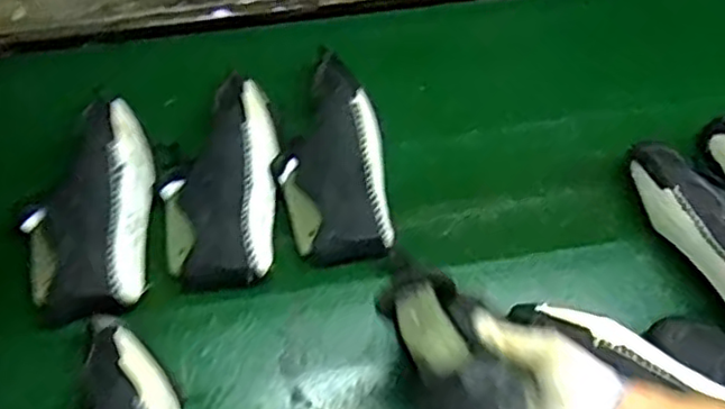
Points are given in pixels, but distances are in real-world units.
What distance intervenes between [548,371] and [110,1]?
78.1cm

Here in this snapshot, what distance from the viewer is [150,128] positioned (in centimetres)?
97.5

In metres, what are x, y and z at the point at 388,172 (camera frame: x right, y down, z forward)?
(0.034, -0.042, 0.918)

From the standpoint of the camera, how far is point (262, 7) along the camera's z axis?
98.7cm

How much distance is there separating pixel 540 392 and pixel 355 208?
1.111 ft

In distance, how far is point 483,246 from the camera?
2.836ft

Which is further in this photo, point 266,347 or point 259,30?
point 259,30

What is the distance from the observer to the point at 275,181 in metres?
0.87

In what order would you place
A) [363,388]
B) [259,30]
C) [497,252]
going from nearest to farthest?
[363,388], [497,252], [259,30]

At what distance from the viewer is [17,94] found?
1.00 m

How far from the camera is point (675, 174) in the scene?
0.82m

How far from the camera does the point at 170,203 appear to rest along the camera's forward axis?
2.801 feet

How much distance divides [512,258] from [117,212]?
0.47 meters

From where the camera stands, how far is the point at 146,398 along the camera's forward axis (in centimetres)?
69.5

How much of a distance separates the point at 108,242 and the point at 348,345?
29.3 cm

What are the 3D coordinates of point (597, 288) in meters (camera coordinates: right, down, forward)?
(0.288, 0.102, 0.856)

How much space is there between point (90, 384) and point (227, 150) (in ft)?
0.97

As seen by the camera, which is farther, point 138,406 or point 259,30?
point 259,30

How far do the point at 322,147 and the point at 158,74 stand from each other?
0.26 metres

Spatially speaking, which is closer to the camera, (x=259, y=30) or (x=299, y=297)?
(x=299, y=297)

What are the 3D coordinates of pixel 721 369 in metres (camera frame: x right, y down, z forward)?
(0.396, 0.181, 0.768)

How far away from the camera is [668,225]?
828 millimetres

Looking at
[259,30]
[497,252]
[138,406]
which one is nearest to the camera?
[138,406]
